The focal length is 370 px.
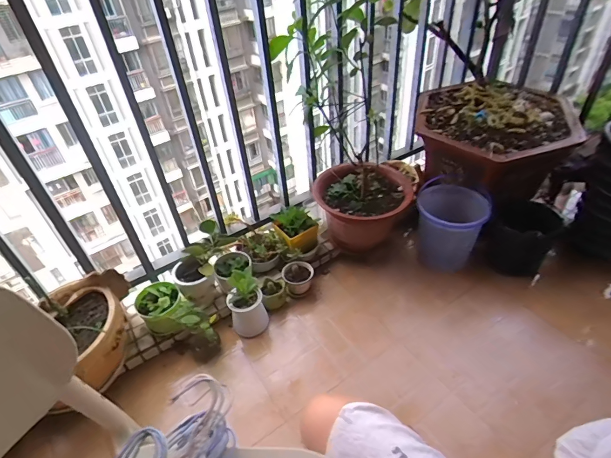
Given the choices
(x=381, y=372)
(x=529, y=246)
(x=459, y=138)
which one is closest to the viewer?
(x=381, y=372)

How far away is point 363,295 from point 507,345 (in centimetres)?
41.3

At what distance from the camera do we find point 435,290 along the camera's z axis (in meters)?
1.190

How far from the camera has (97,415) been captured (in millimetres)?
485

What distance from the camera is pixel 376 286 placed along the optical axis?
1.185 metres

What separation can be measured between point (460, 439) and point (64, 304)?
3.315 feet

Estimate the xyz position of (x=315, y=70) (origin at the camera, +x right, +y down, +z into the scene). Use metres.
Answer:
(0.029, -0.443, 1.030)

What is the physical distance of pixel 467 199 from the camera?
1.136 metres

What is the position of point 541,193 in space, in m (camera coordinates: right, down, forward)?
(0.882, -0.131, 1.383)

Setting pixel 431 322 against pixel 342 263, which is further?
pixel 342 263

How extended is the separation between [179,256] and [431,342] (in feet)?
2.517

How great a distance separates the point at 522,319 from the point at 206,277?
0.875 meters

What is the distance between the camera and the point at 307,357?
1.052 m

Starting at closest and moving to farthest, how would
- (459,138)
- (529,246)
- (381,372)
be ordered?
1. (381,372)
2. (459,138)
3. (529,246)

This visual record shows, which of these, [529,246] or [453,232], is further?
[529,246]

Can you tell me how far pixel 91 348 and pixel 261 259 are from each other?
52.4cm

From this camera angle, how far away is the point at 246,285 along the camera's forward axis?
41.34 inches

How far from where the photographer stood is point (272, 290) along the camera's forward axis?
1.124 m

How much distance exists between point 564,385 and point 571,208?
0.692 m

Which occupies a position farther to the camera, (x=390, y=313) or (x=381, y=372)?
(x=390, y=313)

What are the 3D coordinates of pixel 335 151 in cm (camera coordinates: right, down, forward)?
(9.7, -25.3, 120.1)

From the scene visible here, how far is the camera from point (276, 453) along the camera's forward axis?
0.489 metres

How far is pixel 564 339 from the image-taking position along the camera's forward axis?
973 millimetres
